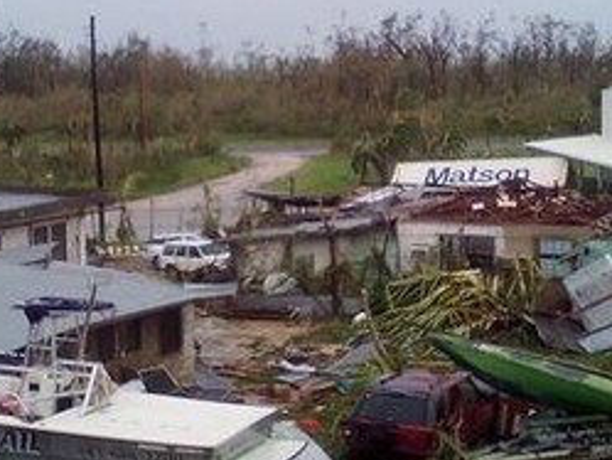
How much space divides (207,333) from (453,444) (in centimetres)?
1286

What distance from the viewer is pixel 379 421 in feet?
55.5

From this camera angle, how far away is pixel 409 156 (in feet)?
159

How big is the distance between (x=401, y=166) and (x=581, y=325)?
56.7ft

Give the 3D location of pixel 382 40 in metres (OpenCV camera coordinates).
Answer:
(3.97, -9.89, 79.24)

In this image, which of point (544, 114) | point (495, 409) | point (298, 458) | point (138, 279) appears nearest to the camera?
point (298, 458)

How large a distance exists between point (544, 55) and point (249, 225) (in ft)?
160

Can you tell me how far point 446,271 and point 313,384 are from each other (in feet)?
19.9

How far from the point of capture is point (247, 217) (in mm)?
36739

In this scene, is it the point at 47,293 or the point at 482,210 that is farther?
the point at 482,210

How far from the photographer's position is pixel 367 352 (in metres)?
23.5

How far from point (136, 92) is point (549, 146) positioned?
32673 mm

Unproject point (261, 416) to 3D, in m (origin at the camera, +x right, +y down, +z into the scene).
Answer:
(-0.45, 1.90, 15.18)

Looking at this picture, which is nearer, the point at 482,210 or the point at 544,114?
the point at 482,210

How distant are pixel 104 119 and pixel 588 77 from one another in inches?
960

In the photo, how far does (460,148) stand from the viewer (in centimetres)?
4926

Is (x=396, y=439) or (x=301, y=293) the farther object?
(x=301, y=293)

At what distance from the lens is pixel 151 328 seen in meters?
21.0

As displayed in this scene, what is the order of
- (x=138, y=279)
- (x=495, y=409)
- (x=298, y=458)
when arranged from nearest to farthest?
(x=298, y=458)
(x=495, y=409)
(x=138, y=279)

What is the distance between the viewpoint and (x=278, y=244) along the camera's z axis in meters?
30.7

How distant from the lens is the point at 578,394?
1803 centimetres

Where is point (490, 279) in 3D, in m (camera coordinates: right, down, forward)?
(3.24, 0.87, 26.53)

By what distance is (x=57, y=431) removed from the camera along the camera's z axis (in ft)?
46.9
